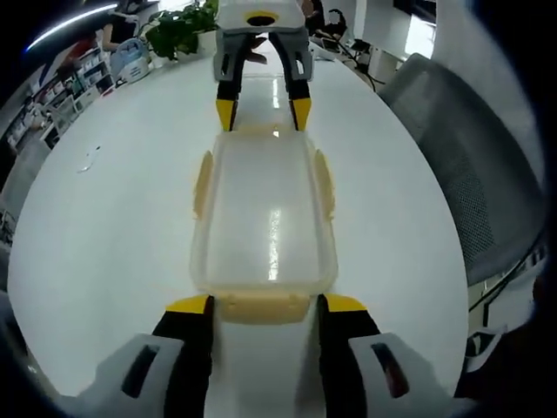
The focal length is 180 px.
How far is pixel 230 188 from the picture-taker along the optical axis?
0.169 meters

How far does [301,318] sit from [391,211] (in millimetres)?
135

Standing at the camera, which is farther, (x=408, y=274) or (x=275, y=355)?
(x=408, y=274)

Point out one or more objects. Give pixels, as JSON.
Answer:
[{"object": "clear plastic container", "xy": [261, 218]}, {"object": "potted plant", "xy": [179, 26]}, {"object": "grey chair", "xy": [460, 174]}, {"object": "white table", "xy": [96, 226]}]

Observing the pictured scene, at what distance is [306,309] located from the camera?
0.111m

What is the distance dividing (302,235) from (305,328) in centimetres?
7.3

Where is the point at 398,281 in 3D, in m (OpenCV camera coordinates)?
(0.109, 0.063, 0.127)

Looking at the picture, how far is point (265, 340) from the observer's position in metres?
0.107

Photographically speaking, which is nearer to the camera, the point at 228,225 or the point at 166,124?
the point at 228,225

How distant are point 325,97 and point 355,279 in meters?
0.302

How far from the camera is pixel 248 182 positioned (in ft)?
0.566

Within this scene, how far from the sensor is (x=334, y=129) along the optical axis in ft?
0.735

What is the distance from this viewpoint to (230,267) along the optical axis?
133 mm

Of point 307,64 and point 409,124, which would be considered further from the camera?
point 409,124

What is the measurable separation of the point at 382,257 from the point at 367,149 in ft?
0.462

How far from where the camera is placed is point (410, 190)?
0.582 ft

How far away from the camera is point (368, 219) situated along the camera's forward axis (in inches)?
6.16

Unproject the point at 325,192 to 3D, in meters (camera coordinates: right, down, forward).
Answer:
(0.047, -0.016, 0.163)
